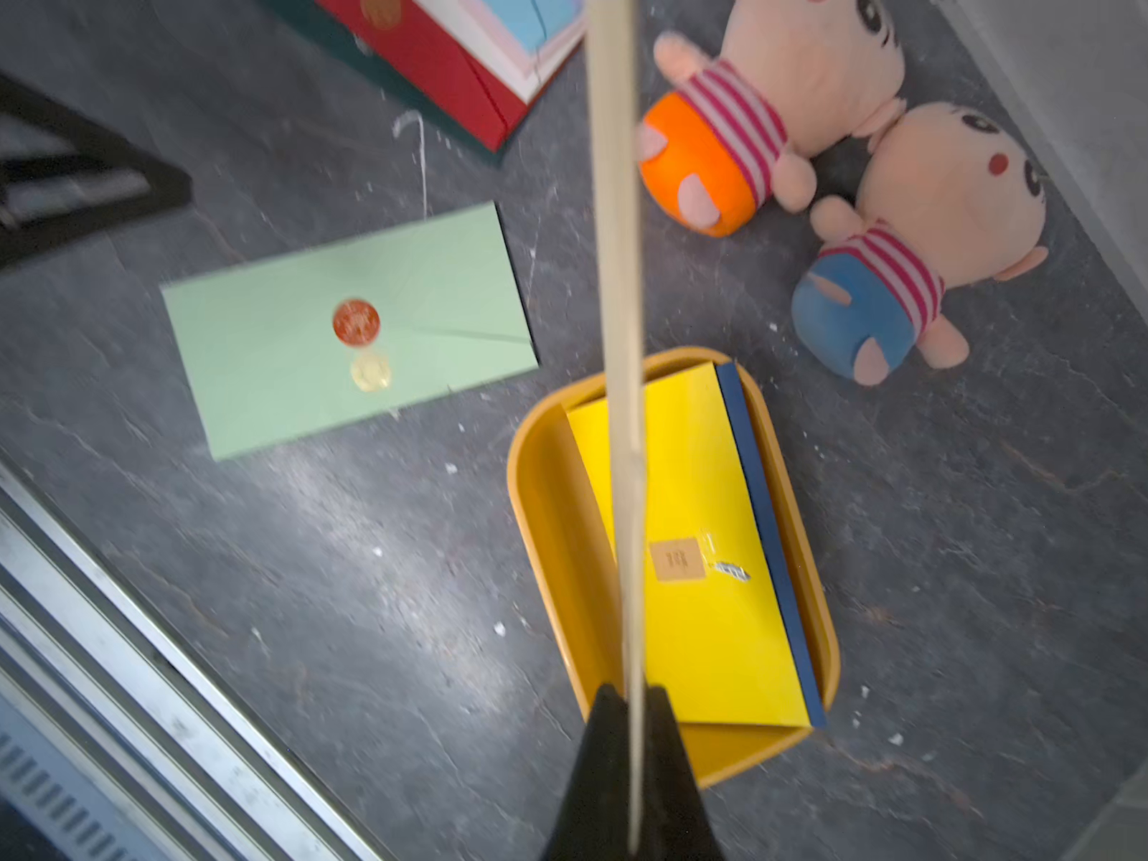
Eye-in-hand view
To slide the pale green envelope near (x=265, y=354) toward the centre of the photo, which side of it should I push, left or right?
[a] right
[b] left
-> b
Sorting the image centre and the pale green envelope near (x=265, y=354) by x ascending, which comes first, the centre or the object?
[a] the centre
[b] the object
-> b
